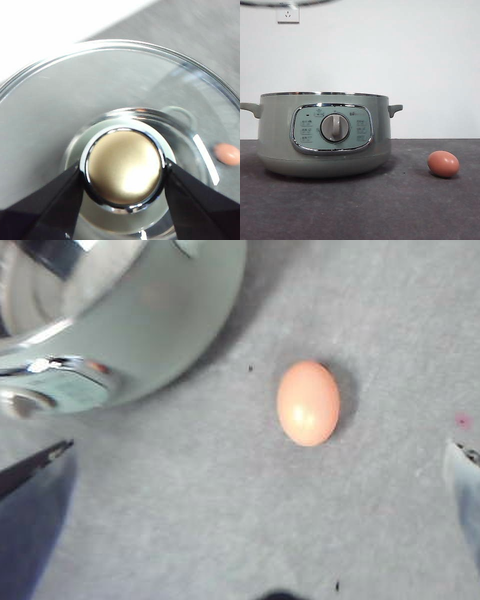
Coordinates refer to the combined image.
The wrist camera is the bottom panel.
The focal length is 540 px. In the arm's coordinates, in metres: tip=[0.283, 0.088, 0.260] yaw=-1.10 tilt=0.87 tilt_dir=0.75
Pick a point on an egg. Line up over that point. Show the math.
Egg: at (309, 403)
Where the gripper would land: (384, 554)
Error right in the picture: about -0.036 m
Error up in the picture: about 0.089 m
Picture right, in the arm's axes = (cos(yaw), sin(yaw)) = (cos(-1.10), sin(-1.10)) = (0.454, -0.891)
Picture up, in the arm's axes = (-sin(yaw), cos(yaw)) = (0.891, 0.454)
Move = error right * picture right + error up * picture up = -0.036 * (0.454, -0.891) + 0.089 * (0.891, 0.454) = (0.063, 0.072) m
Target = tip + move = (0.283, 0.088) + (0.063, 0.072) = (0.346, 0.160) m
Distance to move = sqrt(0.063^2 + 0.072^2) = 0.096 m
Already lined up (within 0.02 m)? 0.096 >= 0.02, so no
